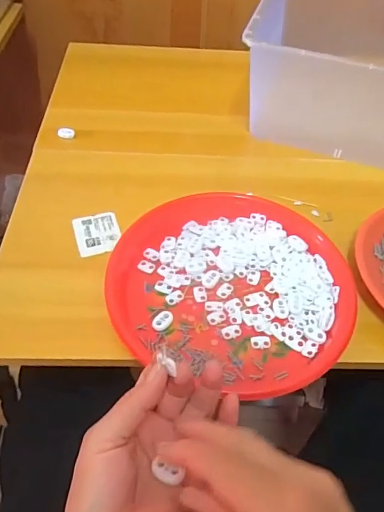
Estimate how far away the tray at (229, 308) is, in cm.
46.7
